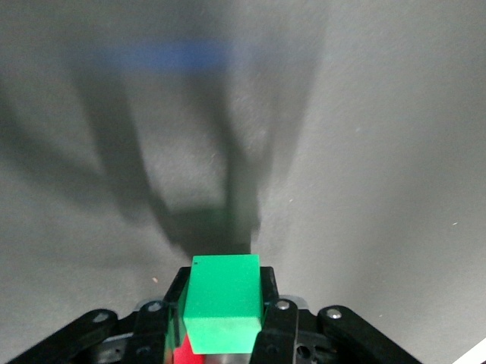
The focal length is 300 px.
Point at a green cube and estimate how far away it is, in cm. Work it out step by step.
Location: (223, 301)
Edges: (185, 305), (261, 303)
Apparent span = √((261 - 185)² + (305 - 303)²) = 76 px
True span ≈ 3.4 cm
Depth = focal length · true span / apparent span = 300 · 3.4 / 76 = 13.4 cm
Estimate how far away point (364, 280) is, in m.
0.217
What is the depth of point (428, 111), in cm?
13.3
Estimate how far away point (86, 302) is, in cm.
19.1
